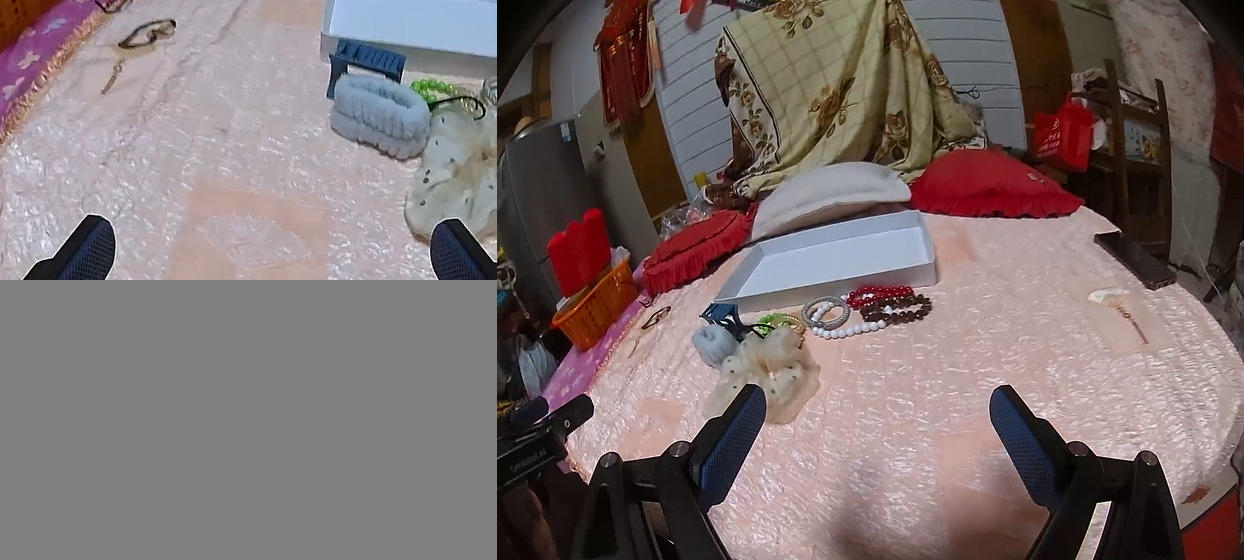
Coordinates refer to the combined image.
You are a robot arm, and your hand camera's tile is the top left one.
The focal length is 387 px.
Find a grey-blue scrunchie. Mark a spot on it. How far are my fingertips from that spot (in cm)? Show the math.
Where the fingertips would meet: at (270, 219), depth ≈ 13.1 cm
Grey-blue scrunchie: at (380, 113), depth ≈ 27.4 cm
Forward = object depth − fingertip depth = 27.4 − 13.1 = 14.3 cm
Right of the fingertips ≈ 8.0 cm
Down from the fingertips ≈ -3.8 cm
Straight-line distance = √(forward² + right² + down²) = √(14.3² + 8.0² + (-3.8)²) = 16.8 cm
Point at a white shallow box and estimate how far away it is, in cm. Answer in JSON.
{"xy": [440, 16], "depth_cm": 45.7}
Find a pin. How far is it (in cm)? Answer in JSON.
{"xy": [145, 38], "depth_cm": 45.5}
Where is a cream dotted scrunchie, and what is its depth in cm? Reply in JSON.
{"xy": [477, 175], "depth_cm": 23.4}
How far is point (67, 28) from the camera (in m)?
0.508
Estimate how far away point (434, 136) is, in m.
0.267
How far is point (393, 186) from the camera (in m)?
0.271
